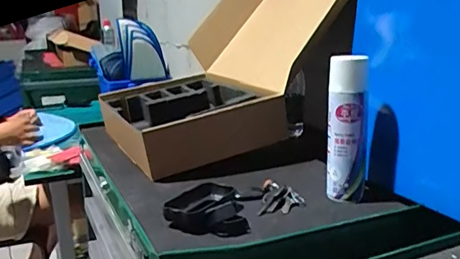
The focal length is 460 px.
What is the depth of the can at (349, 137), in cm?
63.1
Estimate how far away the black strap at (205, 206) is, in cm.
58.1
